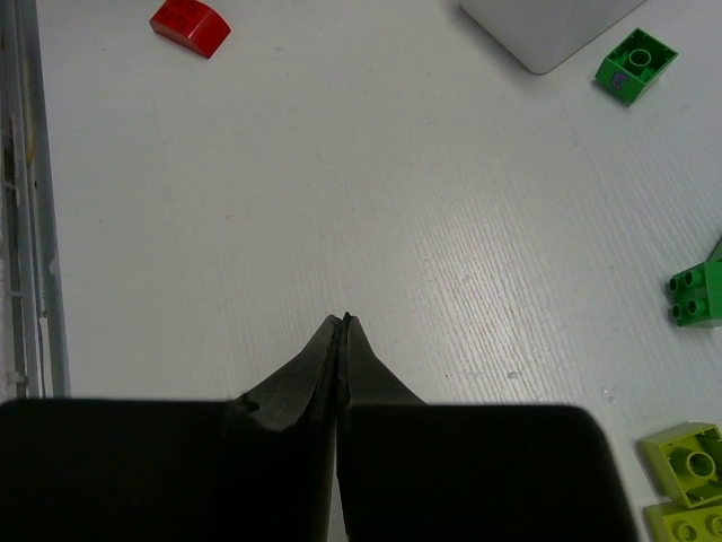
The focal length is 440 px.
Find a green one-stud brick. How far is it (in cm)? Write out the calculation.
Position in the image: (635, 64)
Endpoints: (617, 46), (652, 81)
Size in pixels = sqrt((652 - 617)^2 + (81 - 46)^2) = 49 px
True size ≈ 3.3 cm
Distance from the camera = focal length * true size / size in pixels = 440 * 3.3 / 49 = 29.6 cm
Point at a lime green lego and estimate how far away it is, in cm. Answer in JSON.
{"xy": [685, 452], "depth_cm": 22.8}
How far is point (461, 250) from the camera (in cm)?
28.9
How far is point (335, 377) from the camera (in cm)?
9.5
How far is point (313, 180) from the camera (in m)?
0.317
